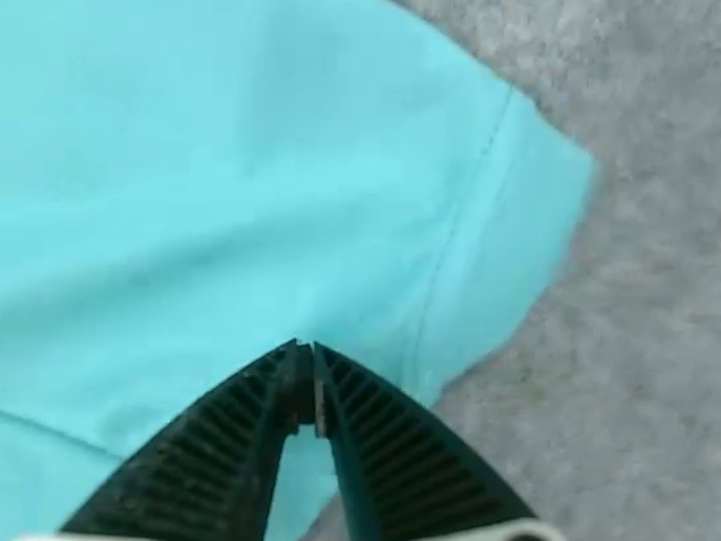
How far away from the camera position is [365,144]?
0.139 m

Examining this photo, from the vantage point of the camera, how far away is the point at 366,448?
98 millimetres

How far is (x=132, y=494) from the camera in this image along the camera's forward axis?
0.087 metres

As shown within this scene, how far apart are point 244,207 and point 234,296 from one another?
0.071ft

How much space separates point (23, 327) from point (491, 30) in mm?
127

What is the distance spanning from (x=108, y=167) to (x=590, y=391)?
0.136 m

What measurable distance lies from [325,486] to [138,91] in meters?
0.106

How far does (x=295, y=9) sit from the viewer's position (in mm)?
130

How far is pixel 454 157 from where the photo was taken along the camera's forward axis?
0.463 feet

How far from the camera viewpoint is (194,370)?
0.471 ft

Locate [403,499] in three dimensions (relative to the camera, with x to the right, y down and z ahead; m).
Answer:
(0.006, 0.034, 0.088)

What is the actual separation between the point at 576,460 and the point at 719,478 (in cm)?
4.8

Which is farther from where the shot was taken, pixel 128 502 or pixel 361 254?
pixel 361 254

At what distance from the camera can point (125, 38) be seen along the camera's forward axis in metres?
0.128

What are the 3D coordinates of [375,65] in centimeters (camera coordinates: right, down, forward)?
(0.3, -4.6, 13.5)

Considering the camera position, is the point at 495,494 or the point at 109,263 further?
the point at 109,263

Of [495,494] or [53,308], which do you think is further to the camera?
[53,308]

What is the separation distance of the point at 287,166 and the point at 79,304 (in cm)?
5.8

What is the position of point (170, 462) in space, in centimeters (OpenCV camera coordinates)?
(-3.0, 3.0, 9.3)

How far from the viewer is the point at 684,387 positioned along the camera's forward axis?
0.169 m

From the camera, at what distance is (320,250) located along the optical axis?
0.464 ft
